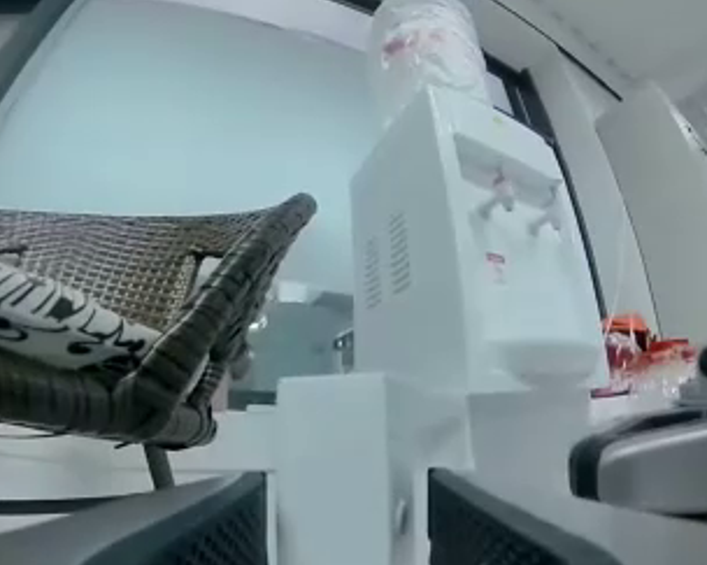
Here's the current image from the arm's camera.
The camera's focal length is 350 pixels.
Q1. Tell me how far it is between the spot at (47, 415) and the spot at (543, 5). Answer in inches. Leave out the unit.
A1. 120.6

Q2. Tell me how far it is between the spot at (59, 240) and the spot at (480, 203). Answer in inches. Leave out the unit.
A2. 23.9

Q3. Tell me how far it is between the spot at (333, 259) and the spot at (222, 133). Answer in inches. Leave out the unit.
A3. 22.5

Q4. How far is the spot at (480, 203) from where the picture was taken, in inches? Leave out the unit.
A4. 18.7

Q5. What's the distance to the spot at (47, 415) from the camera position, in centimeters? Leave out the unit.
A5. 8.0

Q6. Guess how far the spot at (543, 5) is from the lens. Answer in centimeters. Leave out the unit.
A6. 193.6

